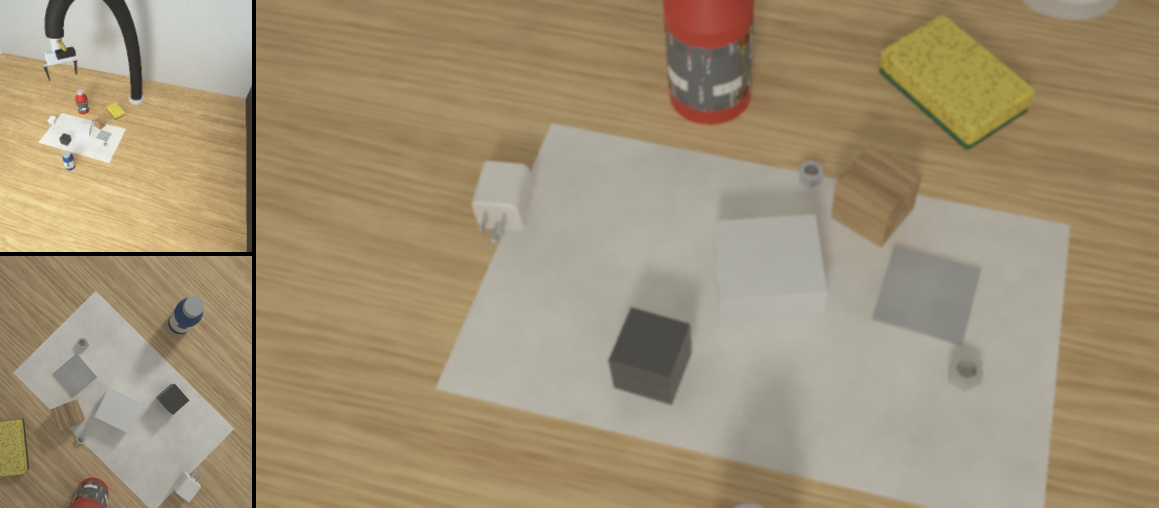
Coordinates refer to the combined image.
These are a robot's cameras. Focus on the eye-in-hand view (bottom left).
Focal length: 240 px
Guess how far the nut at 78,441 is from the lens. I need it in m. The nut at 78,441 has a depth from the camera of 0.440 m.
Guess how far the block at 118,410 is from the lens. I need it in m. The block at 118,410 has a depth from the camera of 0.415 m.
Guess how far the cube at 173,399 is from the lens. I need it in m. The cube at 173,399 has a depth from the camera of 0.408 m.
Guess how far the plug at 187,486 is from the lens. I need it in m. The plug at 187,486 has a depth from the camera of 0.414 m.
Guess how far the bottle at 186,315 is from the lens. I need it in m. The bottle at 186,315 has a depth from the camera of 0.363 m.
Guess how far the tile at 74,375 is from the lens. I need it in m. The tile at 74,375 has a depth from the camera of 0.444 m.
